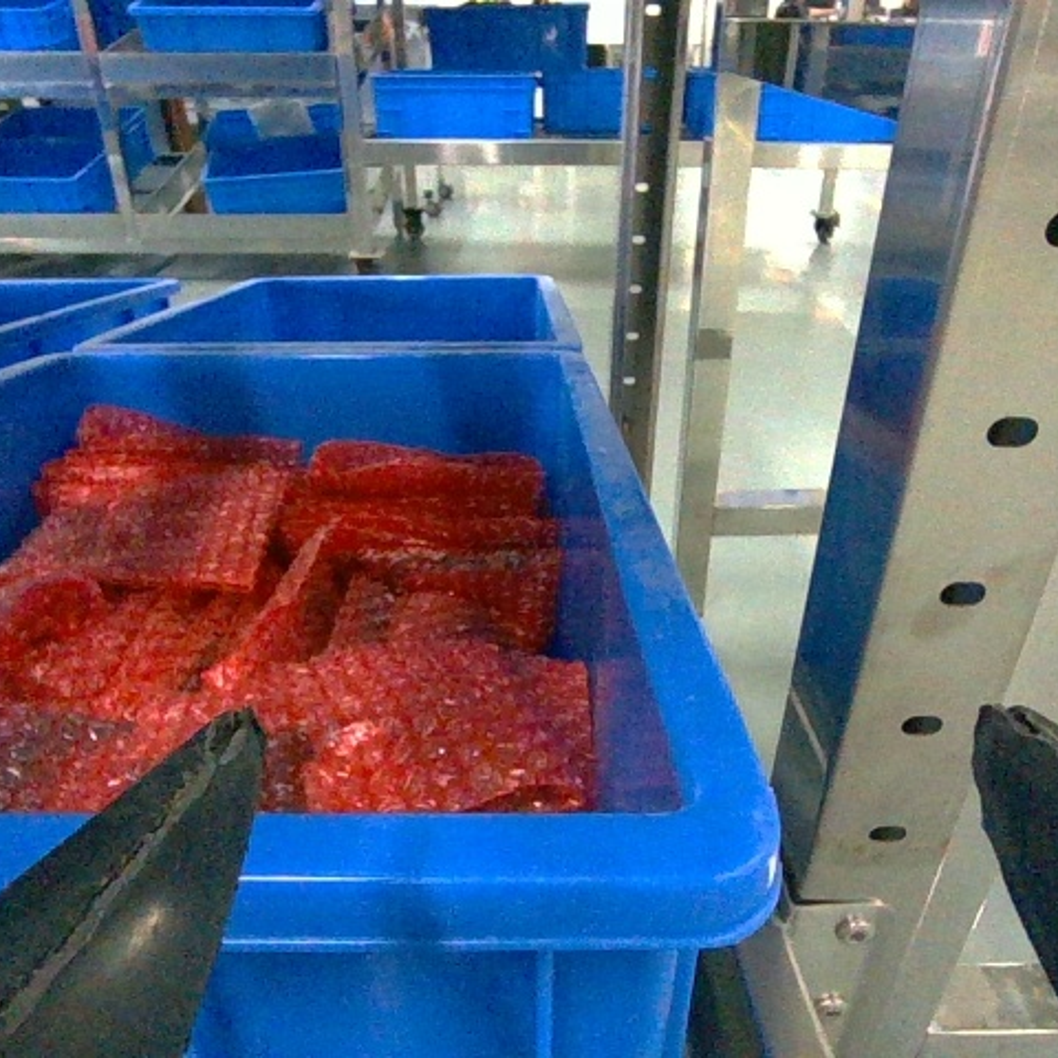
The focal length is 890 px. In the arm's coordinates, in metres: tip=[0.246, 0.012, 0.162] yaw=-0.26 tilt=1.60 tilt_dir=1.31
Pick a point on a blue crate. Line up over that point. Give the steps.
Blue crate: at (481, 935)
Spot straight below the gripper: below the image
Offset right in the image ≈ -0.017 m
Offset up in the image ≈ 0.018 m
Image right, in the arm's axes = (cos(yaw), sin(yaw)) = (cos(-0.26), sin(-0.26)) = (0.966, -0.257)
Image up, in the arm's axes = (-sin(yaw), cos(yaw)) = (0.257, 0.966)
Move = offset right × image right + offset up × image up = -0.017 × (0.966, -0.257) + 0.018 × (0.257, 0.966) = (-0.012, 0.022) m
New position = tip + move = (0.246, 0.012) + (-0.012, 0.022) = (0.234, 0.034) m
Length of the move = √((-0.012)² + 0.022²) = 0.025 m
Already lined up (within 0.02 m)? 0.025 ≥ 0.02, so no
